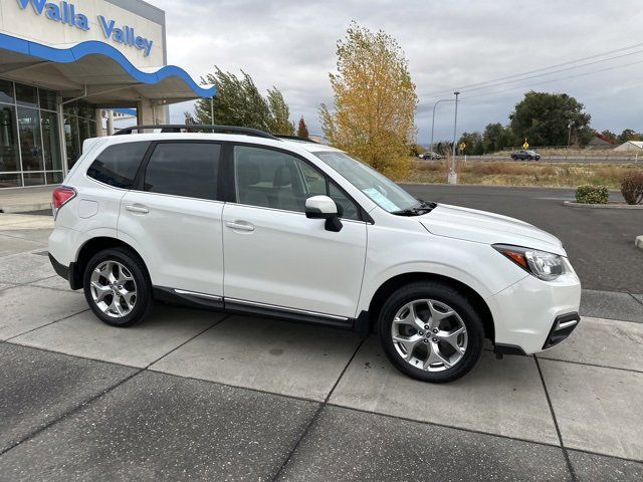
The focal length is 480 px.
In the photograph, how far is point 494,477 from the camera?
8.43 ft

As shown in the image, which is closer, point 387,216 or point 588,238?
point 387,216

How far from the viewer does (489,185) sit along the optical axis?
34.4m

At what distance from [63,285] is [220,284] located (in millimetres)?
2989

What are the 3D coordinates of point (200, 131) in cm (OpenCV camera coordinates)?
(-119, -108, 473)

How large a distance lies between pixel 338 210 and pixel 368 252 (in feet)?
1.34

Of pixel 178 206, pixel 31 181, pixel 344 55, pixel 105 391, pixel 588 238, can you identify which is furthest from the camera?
pixel 31 181

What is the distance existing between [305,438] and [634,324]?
393 cm

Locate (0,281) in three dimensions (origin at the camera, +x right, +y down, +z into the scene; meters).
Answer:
(-4.03, 0.51, 6.06)

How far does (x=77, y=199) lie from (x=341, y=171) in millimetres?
2511

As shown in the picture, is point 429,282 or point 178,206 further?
point 178,206

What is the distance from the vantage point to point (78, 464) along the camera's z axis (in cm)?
259

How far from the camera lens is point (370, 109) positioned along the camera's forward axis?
547 inches

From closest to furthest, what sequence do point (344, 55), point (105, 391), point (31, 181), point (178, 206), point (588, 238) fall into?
point (105, 391) < point (178, 206) < point (588, 238) < point (344, 55) < point (31, 181)

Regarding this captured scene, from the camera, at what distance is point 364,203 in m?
3.64

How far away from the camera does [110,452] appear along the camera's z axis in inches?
106

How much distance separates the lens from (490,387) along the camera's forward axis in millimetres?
3562

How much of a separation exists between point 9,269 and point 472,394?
20.6 feet

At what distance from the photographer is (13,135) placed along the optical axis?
17266 millimetres

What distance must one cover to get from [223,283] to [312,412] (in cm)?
137

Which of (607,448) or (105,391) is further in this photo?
(105,391)

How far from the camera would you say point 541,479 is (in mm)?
2562

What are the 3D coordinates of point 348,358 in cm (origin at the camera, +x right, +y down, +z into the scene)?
(22, 97, 399)
